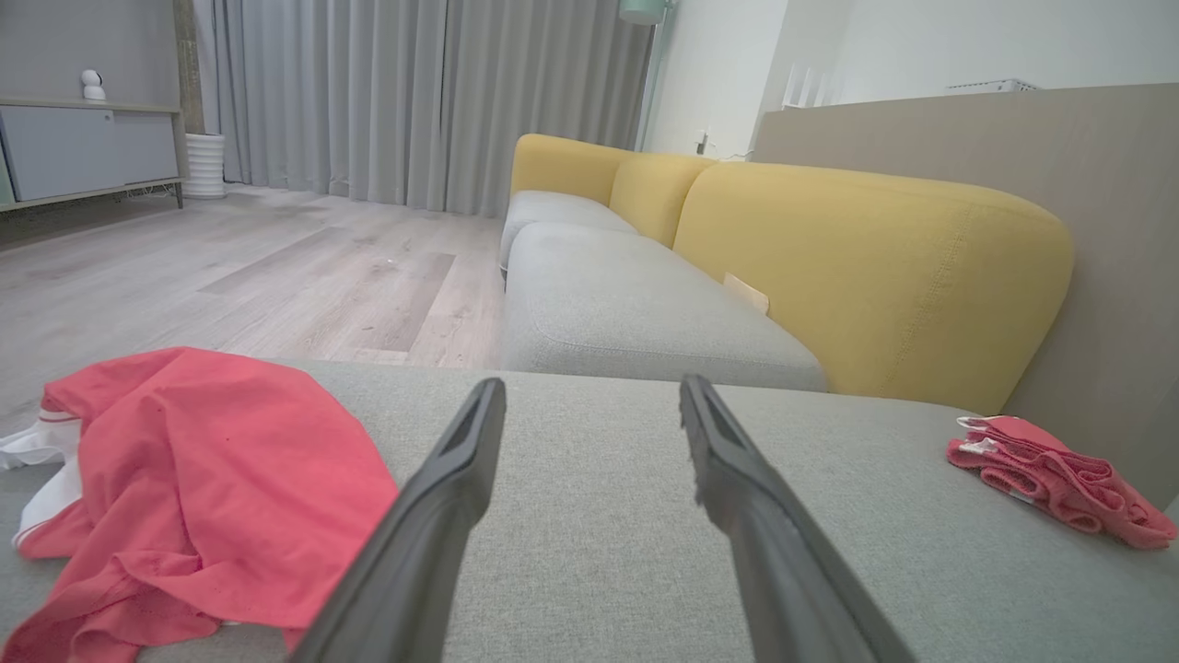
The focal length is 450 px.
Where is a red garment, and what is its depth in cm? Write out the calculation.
Position in the image: (1066, 482)
Edges: (1050, 513), (1079, 454)
Span in the image = sqrt((1079 - 1050)^2 + (513 - 454)^2) = 66 px
True span: about 5.8 cm
Distance from the camera = focal length * true span / span in the image = 450 * 5.8 / 66 = 39.5 cm
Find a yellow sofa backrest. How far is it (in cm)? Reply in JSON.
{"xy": [910, 270], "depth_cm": 72.2}
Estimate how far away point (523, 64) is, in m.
3.246
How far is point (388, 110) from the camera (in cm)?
320.7
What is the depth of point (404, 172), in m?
3.407
